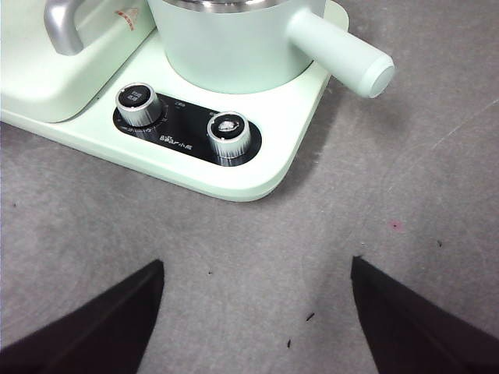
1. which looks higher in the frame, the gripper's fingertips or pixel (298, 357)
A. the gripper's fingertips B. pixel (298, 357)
A
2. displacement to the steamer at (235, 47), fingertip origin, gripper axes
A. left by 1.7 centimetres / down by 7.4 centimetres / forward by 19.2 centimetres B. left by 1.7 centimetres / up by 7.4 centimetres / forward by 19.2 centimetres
B
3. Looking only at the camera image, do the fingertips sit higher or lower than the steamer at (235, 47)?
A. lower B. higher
A
